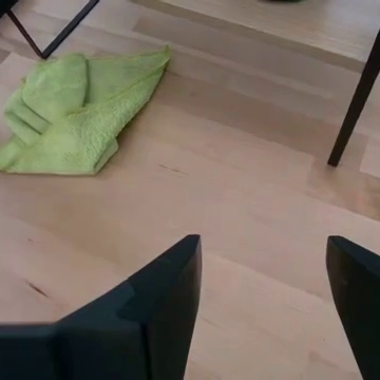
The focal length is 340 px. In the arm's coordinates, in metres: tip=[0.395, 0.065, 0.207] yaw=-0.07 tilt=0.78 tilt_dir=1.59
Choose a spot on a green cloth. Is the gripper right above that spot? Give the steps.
Green cloth: at (74, 117)
Where the gripper would land: (271, 309)
Error right in the image ≈ -0.207 m
Error up in the image ≈ 0.194 m
Image right, in the arm's axes = (cos(yaw), sin(yaw)) = (cos(-0.07), sin(-0.07)) = (0.998, -0.070)
Image up, in the arm's axes = (-sin(yaw), cos(yaw)) = (0.070, 0.998)
Move = error right × image right + error up × image up = -0.207 × (0.998, -0.070) + 0.194 × (0.070, 0.998) = (-0.193, 0.208) m
Goal = tip + move = (0.395, 0.065) + (-0.193, 0.208) = (0.202, 0.273) m
Distance to move = √((-0.193)² + 0.208²) = 0.284 m
Lined up (within 0.02 m)? 0.284 ≥ 0.02, so no
